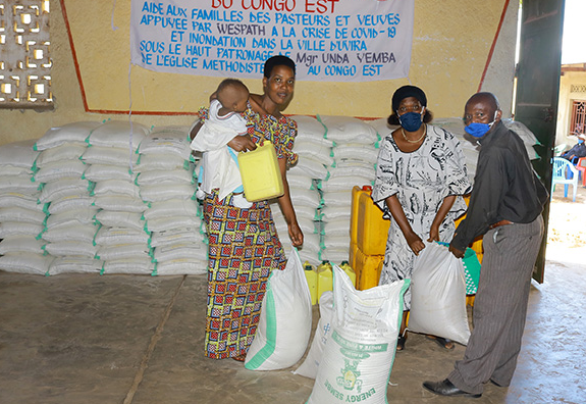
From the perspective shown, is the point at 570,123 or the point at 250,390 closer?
the point at 250,390

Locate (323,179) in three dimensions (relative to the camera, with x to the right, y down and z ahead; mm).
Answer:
(262, -196, 4955)

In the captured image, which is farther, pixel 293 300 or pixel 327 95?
pixel 327 95

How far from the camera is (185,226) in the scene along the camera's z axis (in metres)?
5.02

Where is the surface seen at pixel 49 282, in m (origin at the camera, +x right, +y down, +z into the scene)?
(-2.02, 0.66, 4.92)

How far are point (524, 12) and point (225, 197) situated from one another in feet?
13.0

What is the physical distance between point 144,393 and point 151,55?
3.49 meters

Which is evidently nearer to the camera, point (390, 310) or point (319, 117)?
point (390, 310)

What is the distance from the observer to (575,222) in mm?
8998

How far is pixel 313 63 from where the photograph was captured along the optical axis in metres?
5.66

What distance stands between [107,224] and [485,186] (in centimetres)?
336

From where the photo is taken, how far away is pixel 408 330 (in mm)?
3967

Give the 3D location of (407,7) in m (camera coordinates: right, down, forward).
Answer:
(1.12, -1.91, 5.64)

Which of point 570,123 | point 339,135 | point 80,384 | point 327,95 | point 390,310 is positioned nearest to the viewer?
point 390,310

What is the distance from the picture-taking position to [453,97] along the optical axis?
5.85 m

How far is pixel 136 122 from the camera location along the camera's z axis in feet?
18.7

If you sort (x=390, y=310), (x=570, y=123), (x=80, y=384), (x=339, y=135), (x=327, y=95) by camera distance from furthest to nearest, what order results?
1. (x=570, y=123)
2. (x=327, y=95)
3. (x=339, y=135)
4. (x=80, y=384)
5. (x=390, y=310)

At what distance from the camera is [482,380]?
307 cm

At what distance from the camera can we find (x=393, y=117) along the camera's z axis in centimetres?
354

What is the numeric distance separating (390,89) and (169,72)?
2187mm

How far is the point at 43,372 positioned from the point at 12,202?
85.0 inches

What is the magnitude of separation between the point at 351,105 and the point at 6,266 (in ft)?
11.4

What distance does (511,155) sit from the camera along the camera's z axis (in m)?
2.84
